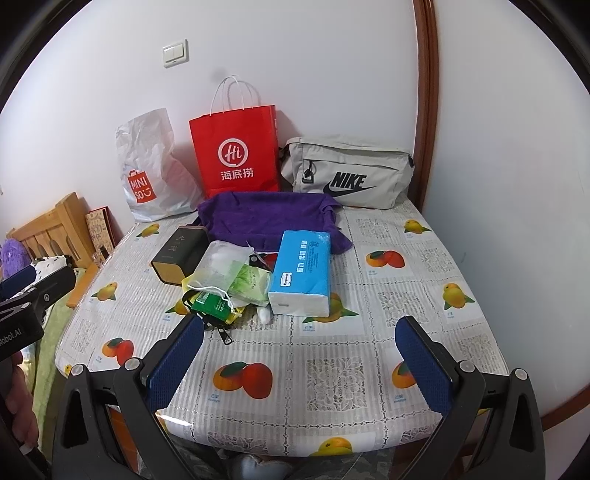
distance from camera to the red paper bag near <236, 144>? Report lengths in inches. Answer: Maybe 21.8 in.
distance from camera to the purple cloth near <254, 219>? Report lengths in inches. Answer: Maybe 22.7 in.
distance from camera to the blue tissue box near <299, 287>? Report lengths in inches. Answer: Maybe 12.9 in.
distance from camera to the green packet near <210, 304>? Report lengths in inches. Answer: Maybe 12.3 in.
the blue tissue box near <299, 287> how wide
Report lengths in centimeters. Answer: Best guess: 8.6 cm.
